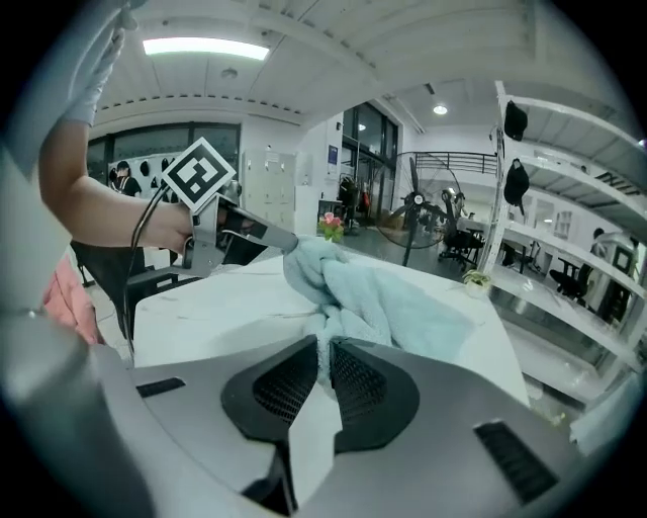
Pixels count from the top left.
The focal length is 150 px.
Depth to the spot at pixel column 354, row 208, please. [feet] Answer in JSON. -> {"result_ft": 13.0}
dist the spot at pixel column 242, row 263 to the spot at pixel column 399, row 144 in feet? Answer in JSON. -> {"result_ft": 22.5}
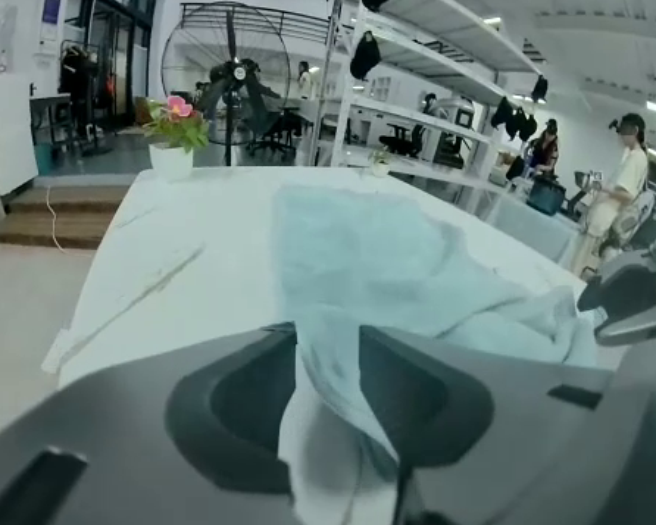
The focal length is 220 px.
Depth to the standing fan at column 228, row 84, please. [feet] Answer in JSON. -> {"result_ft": 2.8}
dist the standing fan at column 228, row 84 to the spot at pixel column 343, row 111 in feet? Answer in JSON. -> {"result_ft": 2.1}
